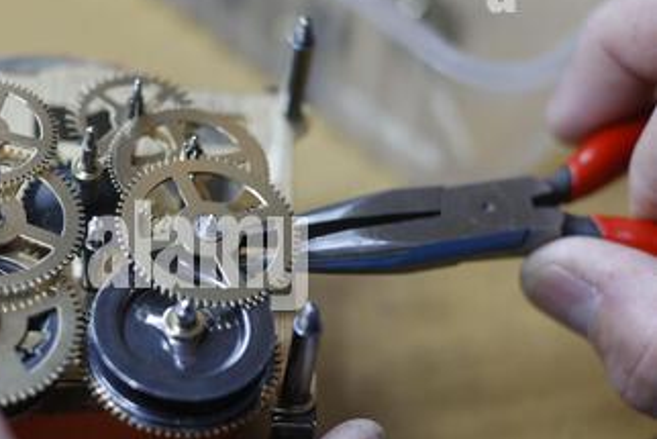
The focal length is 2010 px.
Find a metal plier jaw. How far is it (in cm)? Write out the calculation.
Position in the image: (433, 227)
Endpoints: (307, 246), (564, 213)
Span in pixels = sqrt((564 - 307)**2 + (246 - 213)**2) = 259 px
True span ~ 5.8 cm
Distance = focal length * true span / span in pixels = 2010 * 5.8 / 259 = 45.0 cm
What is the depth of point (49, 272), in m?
0.405
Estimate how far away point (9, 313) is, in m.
0.401
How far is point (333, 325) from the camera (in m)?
0.502
